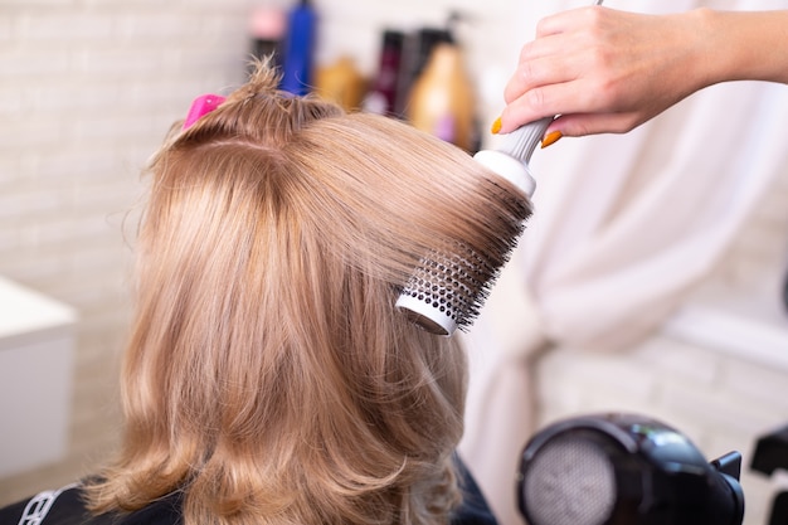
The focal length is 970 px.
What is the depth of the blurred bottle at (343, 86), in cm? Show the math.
Edges: (346, 55), (346, 110)
Actual span ≈ 12.0 cm
Apparent span = 110 - 55 = 55 px
Depth = focal length * actual span / apparent span = 970 * 12.0 / 55 = 211.6 cm
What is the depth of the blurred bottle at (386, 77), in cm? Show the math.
Edges: (391, 29), (379, 113)
Actual span ≈ 17.9 cm
Apparent span = sqrt((391 - 379)^2 + (113 - 29)^2) = 85 px
Depth = focal length * actual span / apparent span = 970 * 17.9 / 85 = 204.3 cm
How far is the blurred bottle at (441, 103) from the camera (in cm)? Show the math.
Edges: (447, 42), (439, 138)
Actual span ≈ 19.3 cm
Apparent span = sqrt((447 - 439)^2 + (138 - 42)^2) = 96 px
Depth = focal length * actual span / apparent span = 970 * 19.3 / 96 = 195.0 cm
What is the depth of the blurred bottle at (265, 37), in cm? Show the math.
Edges: (279, 8), (274, 64)
Actual span ≈ 12.3 cm
Apparent span = sqrt((279 - 274)^2 + (64 - 8)^2) = 56 px
Depth = focal length * actual span / apparent span = 970 * 12.3 / 56 = 213.1 cm
